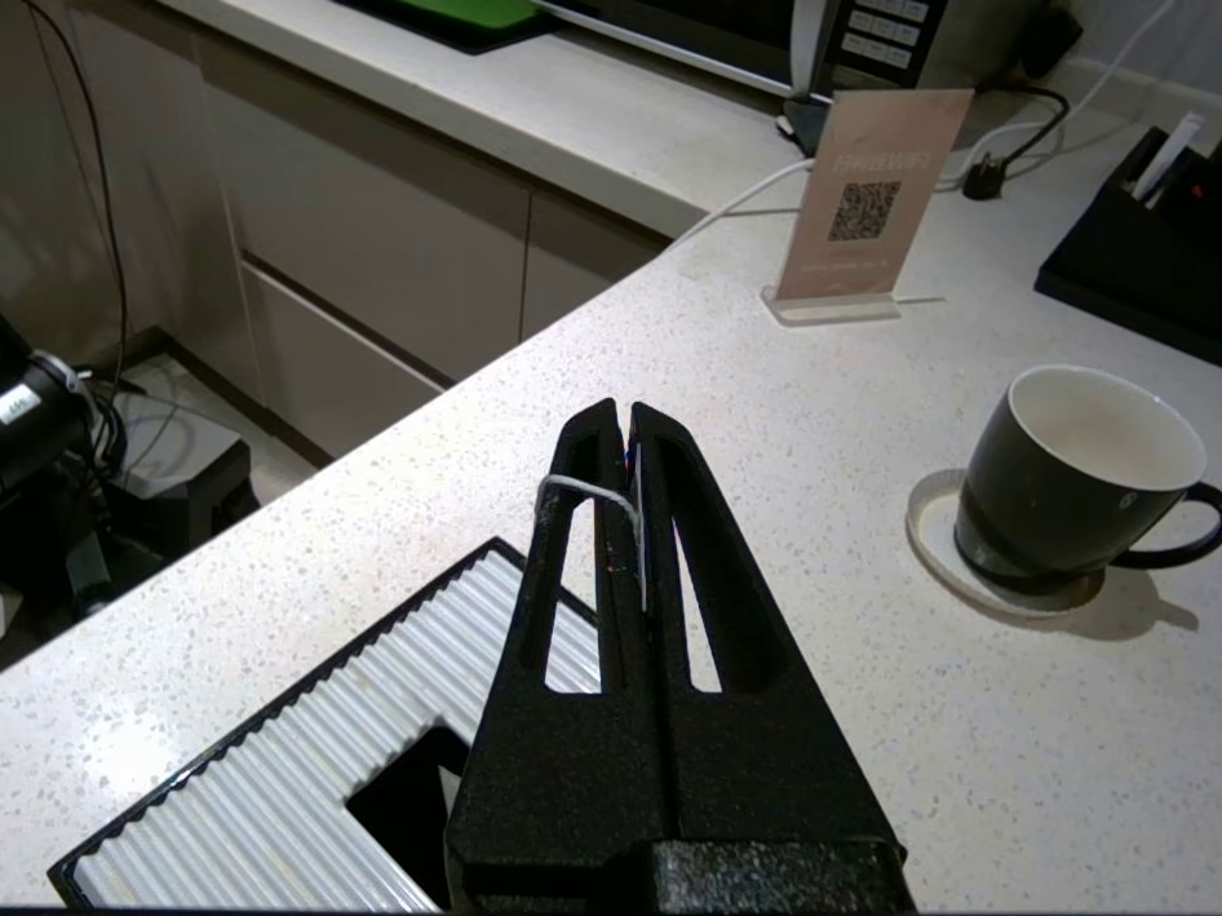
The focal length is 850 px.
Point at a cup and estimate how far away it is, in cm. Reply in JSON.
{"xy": [1074, 478], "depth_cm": 37.9}
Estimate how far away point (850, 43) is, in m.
0.78
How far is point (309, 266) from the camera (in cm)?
122.6
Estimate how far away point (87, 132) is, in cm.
142.0
